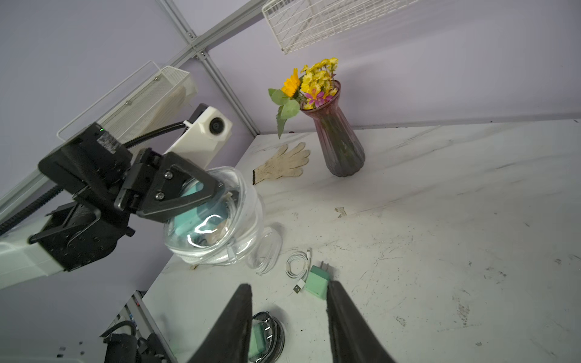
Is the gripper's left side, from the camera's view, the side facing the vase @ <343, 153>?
no
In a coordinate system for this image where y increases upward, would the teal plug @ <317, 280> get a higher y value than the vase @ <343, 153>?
no
